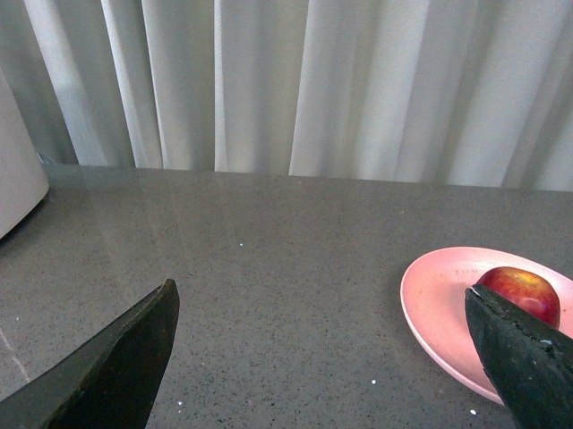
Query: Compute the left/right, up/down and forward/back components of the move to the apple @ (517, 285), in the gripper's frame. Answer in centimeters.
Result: The hand-frame displacement from the fingertips to the apple @ (517, 285) is 22.4 centimeters right, 16.5 centimeters down and 19.6 centimeters forward.
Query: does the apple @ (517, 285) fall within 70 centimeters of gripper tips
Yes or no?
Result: yes
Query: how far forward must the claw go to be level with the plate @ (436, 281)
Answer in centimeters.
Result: 27.7 centimeters or so.
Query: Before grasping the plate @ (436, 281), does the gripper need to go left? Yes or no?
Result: no
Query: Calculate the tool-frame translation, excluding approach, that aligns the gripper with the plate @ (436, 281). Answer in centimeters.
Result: It's 18.4 centimeters right and 22.6 centimeters down in the gripper's frame.
